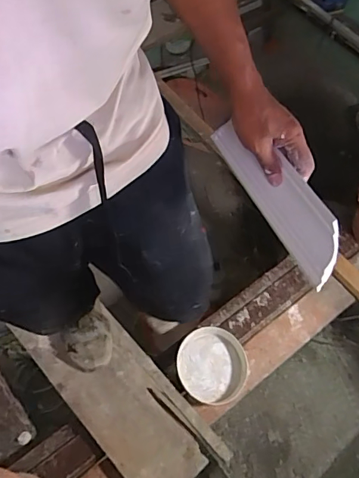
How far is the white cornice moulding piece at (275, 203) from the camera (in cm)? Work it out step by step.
Edge pixels: (228, 121), (332, 271)
Physical size ≈ 24.2 cm
Size in the image = √((332 − 228)² + (271 − 121)²) = 183 px
Focal length ≈ 450 px
Depth = focal length × physical size ÷ size in the image = 450 × 24.2 ÷ 183 = 59.5 cm
